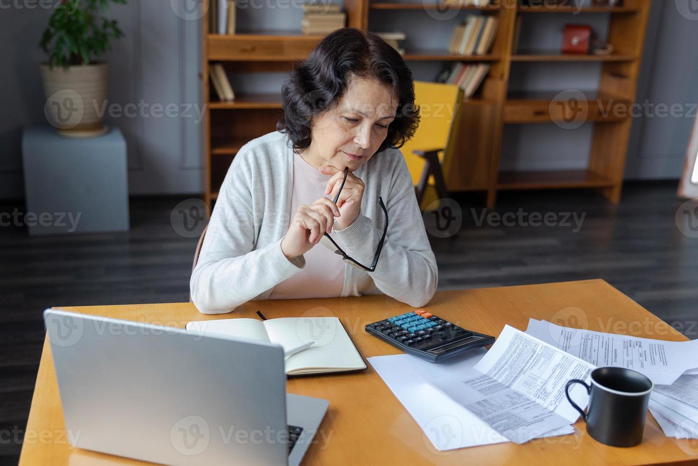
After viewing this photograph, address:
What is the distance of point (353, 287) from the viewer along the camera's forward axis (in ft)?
5.25

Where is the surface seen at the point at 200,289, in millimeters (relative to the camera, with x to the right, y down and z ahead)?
(-302, 114, 1420)

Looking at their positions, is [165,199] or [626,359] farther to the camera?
[165,199]

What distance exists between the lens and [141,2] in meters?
4.00

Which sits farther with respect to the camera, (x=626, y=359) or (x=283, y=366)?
(x=626, y=359)

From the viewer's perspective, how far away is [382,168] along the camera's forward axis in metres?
1.66

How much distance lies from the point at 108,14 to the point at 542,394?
360 cm

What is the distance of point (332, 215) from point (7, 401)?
59.7 inches

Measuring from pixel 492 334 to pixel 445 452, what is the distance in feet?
1.36

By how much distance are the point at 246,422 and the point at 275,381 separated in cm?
8

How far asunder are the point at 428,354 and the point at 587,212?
3.56 metres

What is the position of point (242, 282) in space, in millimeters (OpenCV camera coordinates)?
(-213, 99, 1403)

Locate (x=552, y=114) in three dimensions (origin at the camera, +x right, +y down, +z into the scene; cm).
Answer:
(130, -75, 444)

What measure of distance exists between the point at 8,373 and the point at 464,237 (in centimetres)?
245

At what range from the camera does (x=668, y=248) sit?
394cm

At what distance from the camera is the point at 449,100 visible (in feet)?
12.5

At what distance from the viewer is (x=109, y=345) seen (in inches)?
35.2

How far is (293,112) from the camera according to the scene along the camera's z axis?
1.55m

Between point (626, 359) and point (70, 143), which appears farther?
point (70, 143)

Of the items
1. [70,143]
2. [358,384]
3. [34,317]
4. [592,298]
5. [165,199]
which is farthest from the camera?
[165,199]

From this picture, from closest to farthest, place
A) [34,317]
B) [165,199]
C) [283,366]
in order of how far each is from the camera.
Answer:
[283,366]
[34,317]
[165,199]

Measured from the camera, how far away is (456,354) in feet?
4.23

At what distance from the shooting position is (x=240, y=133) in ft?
14.3
